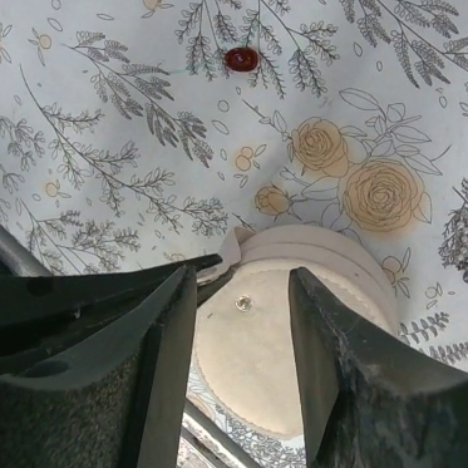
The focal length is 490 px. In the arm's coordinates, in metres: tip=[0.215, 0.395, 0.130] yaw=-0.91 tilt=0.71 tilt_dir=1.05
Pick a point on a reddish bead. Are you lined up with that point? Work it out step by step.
Reddish bead: pixel (239, 59)
Where the gripper would land if lowered vertically: (317, 199)
Gap right in the image: about -0.040 m
Gap up in the image: about 0.072 m
Image right, in the arm's axes = (cos(yaw), sin(yaw)) = (cos(-0.91), sin(-0.91)) = (0.614, -0.790)
Image up, in the arm's axes = (-sin(yaw), cos(yaw)) = (0.790, 0.614)
Move = gap right * image right + gap up * image up = -0.040 * (0.614, -0.790) + 0.072 * (0.790, 0.614) = (0.032, 0.076) m
New position = tip + move = (0.215, 0.395) + (0.032, 0.076) = (0.247, 0.471) m
Distance to move = sqrt(0.032^2 + 0.076^2) = 0.082 m
Lined up (within 0.02 m)? 0.082 >= 0.02, so no
